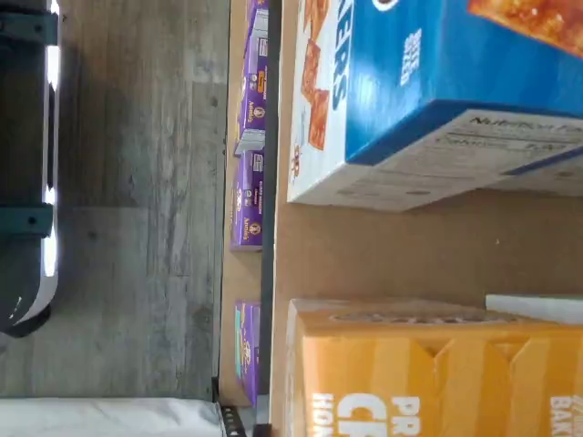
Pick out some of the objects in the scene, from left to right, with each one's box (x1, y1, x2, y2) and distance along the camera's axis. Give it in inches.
purple box: [230, 151, 263, 250]; 30.8 in
purple box: [234, 32, 268, 156]; 31.5 in
purple box: [235, 300, 260, 406]; 32.3 in
blue cracker box: [288, 0, 583, 211]; 6.0 in
white box: [486, 295, 583, 324]; 10.6 in

